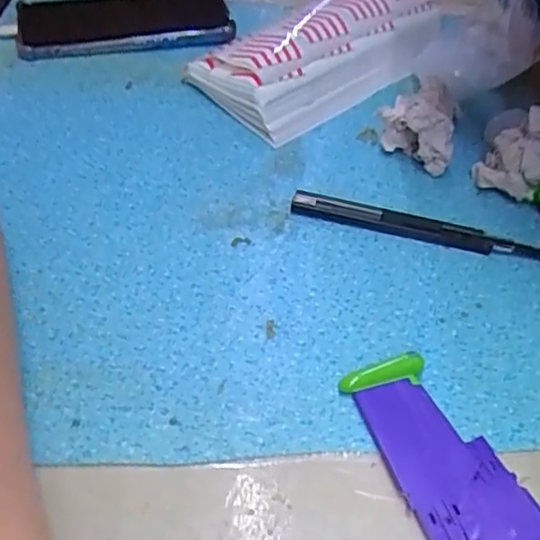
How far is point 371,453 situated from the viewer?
285 mm

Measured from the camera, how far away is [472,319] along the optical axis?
341mm

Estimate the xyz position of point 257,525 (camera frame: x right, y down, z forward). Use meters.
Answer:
(-0.005, 0.108, 0.262)

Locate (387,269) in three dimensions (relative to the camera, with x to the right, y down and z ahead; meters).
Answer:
(0.068, -0.001, 0.362)

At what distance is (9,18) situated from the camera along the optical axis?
0.499m

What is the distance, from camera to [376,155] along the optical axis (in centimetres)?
42.7

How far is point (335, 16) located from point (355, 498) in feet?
1.156

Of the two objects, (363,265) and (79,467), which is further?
(363,265)

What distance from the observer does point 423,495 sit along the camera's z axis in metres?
0.268

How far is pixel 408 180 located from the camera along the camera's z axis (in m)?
0.412

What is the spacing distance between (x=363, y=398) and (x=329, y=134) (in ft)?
0.691

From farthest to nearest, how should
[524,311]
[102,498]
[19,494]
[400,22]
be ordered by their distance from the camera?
[400,22] → [524,311] → [102,498] → [19,494]

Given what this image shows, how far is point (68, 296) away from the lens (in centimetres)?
33.6

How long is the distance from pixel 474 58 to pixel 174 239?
10.20 inches

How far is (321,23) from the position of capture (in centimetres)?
45.7

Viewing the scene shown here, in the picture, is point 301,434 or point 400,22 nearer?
point 301,434

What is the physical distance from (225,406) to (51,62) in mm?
312

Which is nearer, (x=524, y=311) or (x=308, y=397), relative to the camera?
(x=308, y=397)

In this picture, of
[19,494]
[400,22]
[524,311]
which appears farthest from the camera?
[400,22]

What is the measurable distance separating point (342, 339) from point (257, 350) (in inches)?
1.80

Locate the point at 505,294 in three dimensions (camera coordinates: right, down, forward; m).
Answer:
(0.134, 0.014, 0.351)

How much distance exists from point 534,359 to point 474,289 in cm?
5.1

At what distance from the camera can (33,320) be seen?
327 mm
